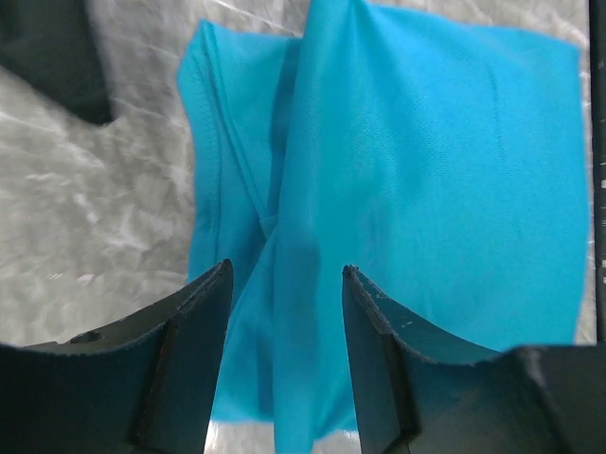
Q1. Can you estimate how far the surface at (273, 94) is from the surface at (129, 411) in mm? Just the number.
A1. 176

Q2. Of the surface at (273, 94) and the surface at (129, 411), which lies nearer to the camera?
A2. surface at (129, 411)

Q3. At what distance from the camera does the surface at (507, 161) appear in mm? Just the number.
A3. 199

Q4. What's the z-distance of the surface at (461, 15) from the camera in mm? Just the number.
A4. 228

